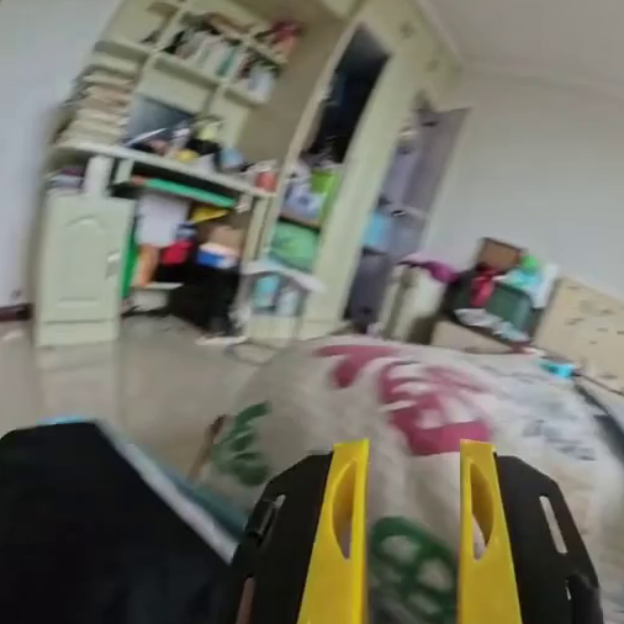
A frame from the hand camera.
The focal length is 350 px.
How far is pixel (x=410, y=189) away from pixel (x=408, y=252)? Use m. ~1.031 metres
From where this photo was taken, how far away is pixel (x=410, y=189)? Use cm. ~536.8 centimetres
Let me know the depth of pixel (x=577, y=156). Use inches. ~160.6 inches
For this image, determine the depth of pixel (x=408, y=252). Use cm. ~529.9 centimetres
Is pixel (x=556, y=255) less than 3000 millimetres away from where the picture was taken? no
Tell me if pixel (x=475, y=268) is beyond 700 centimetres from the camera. no
